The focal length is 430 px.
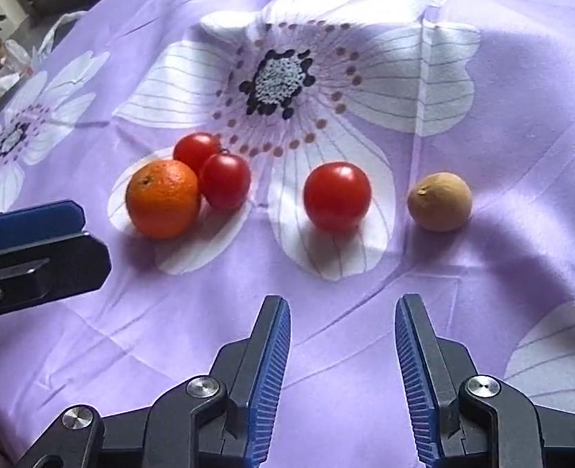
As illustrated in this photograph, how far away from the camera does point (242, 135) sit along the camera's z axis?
9.92 inches

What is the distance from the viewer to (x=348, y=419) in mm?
144

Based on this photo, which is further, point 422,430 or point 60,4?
point 60,4

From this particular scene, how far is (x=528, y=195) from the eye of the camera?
0.15 m

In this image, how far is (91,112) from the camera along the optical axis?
0.31m

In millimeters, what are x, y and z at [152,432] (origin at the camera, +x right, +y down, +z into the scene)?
(-25, 35, 68)

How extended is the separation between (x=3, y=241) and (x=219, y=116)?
0.15 m

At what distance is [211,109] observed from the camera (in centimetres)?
27.3

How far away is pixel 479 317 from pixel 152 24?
15.83 inches

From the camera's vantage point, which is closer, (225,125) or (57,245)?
(57,245)

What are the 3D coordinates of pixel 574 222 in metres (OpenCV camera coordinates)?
(0.103, -0.002, 0.130)

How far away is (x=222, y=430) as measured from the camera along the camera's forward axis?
0.07 m

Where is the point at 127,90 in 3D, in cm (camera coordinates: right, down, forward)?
(-12.8, -10.8, 30.5)

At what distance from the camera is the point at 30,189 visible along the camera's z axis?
0.976 ft

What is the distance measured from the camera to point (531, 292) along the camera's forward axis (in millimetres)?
130

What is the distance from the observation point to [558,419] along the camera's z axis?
0.216 ft

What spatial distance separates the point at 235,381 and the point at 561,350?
0.328 feet

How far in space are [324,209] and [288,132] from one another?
0.232 ft

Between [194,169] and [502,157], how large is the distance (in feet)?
0.53

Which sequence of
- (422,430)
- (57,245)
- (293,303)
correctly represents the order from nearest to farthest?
(422,430)
(57,245)
(293,303)

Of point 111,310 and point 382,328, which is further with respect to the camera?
point 111,310

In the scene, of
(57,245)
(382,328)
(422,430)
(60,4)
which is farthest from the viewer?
(60,4)

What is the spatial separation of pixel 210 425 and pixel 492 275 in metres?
0.12
